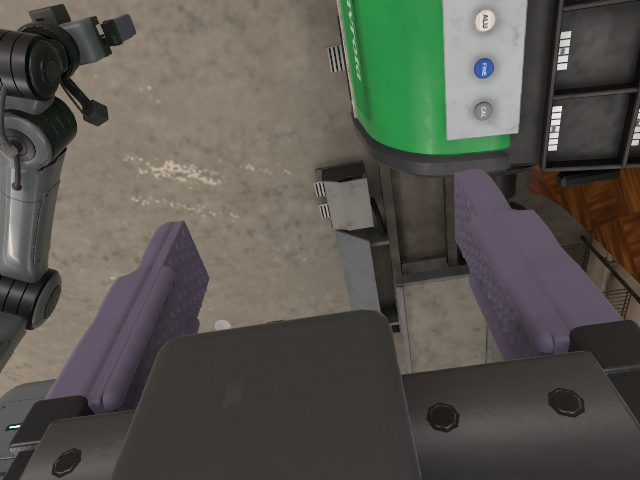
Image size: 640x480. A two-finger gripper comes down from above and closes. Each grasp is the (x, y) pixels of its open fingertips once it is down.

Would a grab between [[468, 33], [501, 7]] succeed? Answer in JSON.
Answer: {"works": true}

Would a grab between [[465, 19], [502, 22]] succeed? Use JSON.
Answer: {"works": true}

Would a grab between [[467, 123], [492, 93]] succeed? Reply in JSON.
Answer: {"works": true}

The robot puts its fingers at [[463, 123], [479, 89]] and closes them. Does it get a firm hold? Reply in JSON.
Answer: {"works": false, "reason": "slips"}

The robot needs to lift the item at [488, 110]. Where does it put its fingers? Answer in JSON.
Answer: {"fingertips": [[467, 117], [499, 103]]}

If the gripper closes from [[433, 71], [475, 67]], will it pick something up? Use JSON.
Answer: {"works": false, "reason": "finger_hits_object"}

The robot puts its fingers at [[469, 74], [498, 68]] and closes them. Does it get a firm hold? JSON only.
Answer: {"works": true}

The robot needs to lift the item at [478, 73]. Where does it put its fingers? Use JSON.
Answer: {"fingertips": [[468, 77], [500, 59]]}

